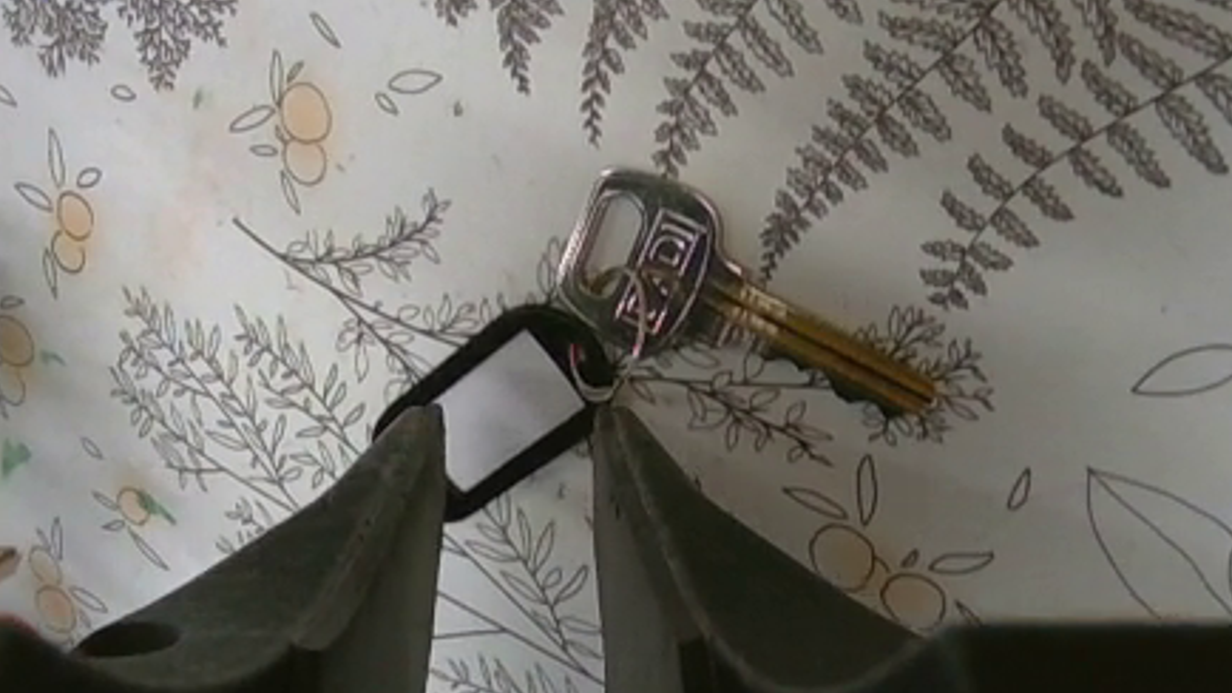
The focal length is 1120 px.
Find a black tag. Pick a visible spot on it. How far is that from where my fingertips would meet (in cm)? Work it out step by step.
Where the fingertips would meet: at (515, 431), depth: about 14.9 cm
Black tag: at (515, 387), depth: about 16.9 cm
Forward = object depth - fingertip depth = 16.9 - 14.9 = 2.0 cm
Right of the fingertips: about 0.0 cm
Down from the fingertips: about -0.4 cm
Straight-line distance = sqrt(forward^2 + right^2 + down^2) = sqrt(2.0^2 + 0.0^2 + (-0.4)^2) = 2.0 cm
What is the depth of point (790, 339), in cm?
14.8
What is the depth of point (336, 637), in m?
0.073
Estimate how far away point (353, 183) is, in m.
0.177
